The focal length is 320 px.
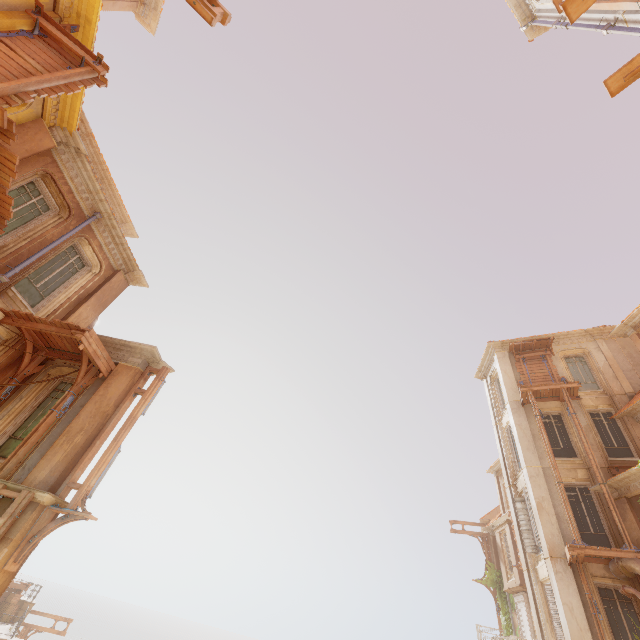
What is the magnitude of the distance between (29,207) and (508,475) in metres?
25.2

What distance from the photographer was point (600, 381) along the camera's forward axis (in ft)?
59.4

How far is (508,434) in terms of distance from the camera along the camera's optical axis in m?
19.8

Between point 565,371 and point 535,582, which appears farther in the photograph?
point 565,371

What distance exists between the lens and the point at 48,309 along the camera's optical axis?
10680mm

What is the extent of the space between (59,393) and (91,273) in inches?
179

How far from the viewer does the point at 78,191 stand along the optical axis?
1095 centimetres

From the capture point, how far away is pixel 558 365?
19516 mm

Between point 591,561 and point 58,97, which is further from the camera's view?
point 591,561

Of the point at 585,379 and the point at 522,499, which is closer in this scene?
the point at 522,499

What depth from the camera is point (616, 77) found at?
233 inches

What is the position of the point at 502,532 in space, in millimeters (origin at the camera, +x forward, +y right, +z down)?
(25625, 14614, 17017)

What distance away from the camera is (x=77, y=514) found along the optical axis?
736 cm

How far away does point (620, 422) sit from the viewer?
1636 cm

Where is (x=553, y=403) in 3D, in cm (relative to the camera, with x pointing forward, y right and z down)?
(1823, 1331, 476)

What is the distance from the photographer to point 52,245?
33.4ft

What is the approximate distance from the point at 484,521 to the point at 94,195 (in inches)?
1427

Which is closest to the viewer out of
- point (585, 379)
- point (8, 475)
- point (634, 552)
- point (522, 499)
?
point (8, 475)

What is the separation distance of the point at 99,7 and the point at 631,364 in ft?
87.9

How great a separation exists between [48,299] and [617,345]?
91.9 ft

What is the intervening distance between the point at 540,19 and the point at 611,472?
20.1m

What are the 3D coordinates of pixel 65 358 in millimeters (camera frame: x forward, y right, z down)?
(10156, -8077, 1222)

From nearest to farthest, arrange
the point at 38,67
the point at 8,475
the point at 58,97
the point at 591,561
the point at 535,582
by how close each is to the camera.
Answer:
1. the point at 38,67
2. the point at 8,475
3. the point at 58,97
4. the point at 591,561
5. the point at 535,582
